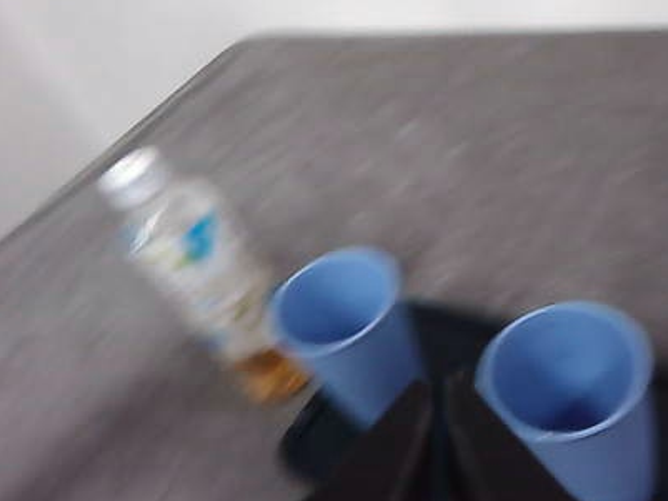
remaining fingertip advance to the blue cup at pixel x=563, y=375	24.5 cm.
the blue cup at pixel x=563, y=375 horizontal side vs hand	Right.
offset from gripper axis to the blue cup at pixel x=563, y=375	Right by 6.9 cm, down by 15.2 cm.
